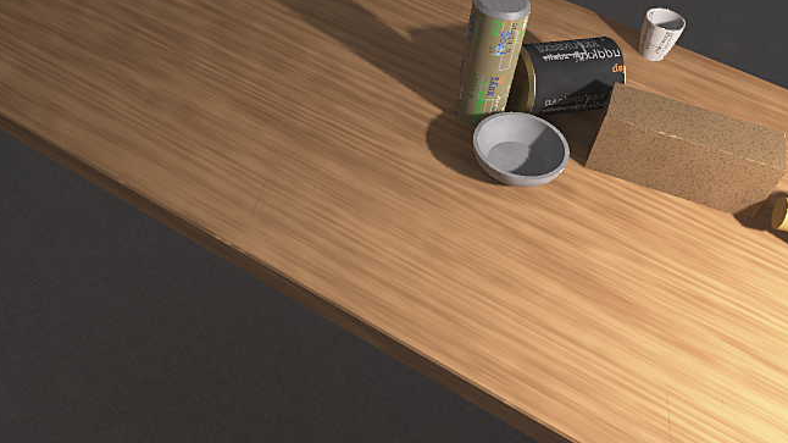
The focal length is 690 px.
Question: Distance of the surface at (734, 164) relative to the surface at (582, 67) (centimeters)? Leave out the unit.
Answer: 17.0

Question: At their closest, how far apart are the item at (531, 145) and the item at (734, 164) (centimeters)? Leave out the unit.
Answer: 2.5

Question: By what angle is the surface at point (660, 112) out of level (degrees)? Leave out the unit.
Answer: 0

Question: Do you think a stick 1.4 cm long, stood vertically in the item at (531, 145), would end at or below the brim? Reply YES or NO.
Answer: YES

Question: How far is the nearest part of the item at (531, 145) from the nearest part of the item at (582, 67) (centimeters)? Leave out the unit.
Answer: 0.5

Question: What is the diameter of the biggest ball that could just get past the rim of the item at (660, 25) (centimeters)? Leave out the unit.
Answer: 4.3

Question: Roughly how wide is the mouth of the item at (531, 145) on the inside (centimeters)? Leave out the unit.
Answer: 8.4

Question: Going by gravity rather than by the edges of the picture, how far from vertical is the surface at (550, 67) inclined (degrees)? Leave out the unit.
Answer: 58

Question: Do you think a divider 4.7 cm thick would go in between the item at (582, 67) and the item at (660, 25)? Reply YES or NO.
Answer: YES

